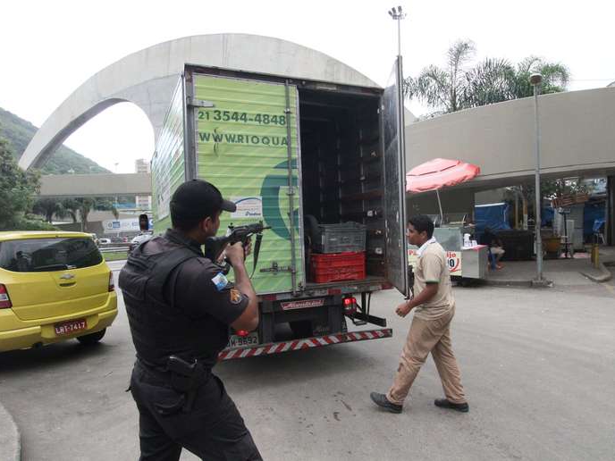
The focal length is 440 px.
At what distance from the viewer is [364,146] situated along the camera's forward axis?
620 cm

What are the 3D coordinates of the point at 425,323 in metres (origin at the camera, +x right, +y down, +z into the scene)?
(0.99, 0.78, 3.69)

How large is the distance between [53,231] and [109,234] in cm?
5812

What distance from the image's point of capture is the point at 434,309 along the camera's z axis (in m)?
3.70

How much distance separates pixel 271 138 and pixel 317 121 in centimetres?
238

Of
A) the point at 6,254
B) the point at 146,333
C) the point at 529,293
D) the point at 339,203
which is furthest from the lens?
the point at 529,293

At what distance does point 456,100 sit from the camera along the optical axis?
18807 millimetres

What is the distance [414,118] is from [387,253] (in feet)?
86.1

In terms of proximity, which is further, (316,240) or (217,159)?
(316,240)

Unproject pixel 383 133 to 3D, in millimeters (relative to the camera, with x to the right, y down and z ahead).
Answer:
(951, -1206, 5479)

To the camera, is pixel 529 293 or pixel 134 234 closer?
pixel 529 293

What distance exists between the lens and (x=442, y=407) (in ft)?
12.6

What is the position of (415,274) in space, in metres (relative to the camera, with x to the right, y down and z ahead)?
(0.95, 0.39, 3.86)

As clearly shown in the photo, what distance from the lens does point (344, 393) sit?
4.28m

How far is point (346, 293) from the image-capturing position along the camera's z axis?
16.2 ft

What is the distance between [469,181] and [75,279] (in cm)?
1102

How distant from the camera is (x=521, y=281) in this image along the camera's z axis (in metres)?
10.8

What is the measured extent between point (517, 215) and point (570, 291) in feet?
42.0

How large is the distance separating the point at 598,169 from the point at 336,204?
8654 mm

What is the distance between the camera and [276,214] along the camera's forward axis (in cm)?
477

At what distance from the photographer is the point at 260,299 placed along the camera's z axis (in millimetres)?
4549

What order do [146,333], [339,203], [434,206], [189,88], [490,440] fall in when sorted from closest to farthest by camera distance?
[146,333] → [490,440] → [189,88] → [339,203] → [434,206]
